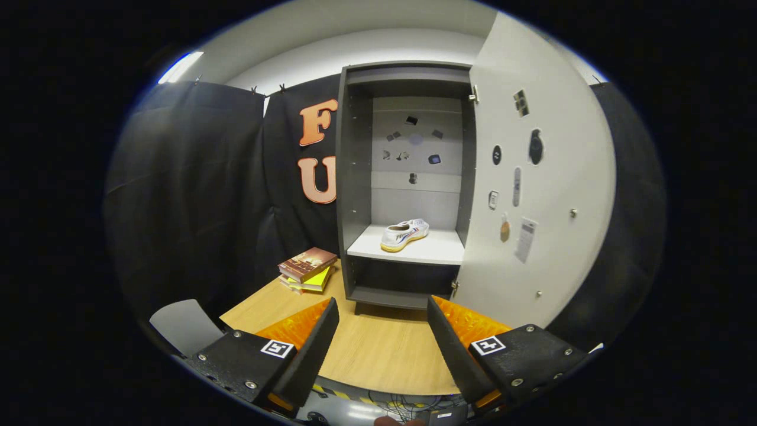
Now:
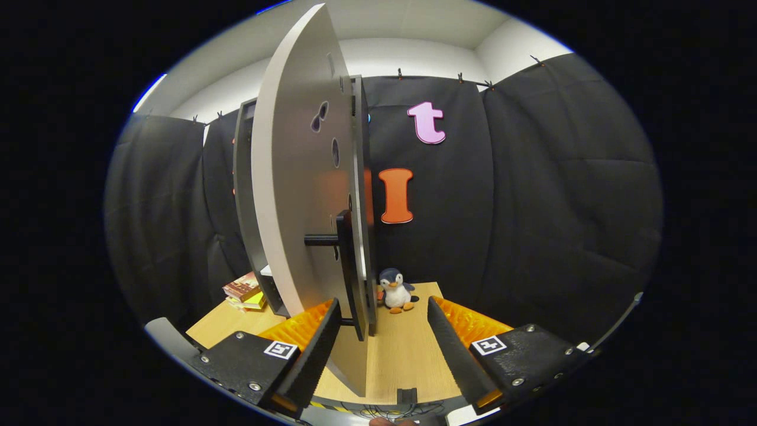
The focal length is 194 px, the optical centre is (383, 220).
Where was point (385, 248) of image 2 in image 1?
hidden
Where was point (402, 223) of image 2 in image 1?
hidden
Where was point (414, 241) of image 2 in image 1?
hidden
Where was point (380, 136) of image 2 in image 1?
hidden
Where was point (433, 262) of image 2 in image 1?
hidden
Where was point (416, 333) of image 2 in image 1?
hidden
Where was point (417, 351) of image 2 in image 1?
hidden
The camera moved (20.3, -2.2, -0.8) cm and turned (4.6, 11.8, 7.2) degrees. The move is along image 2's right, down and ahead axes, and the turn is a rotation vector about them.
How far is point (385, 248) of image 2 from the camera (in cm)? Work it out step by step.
Match in image 1: hidden, so can't triangulate
Depth by eye ~ 105.5 cm
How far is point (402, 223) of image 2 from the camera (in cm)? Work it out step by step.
Match in image 1: hidden, so can't triangulate
Depth by eye ~ 102.8 cm
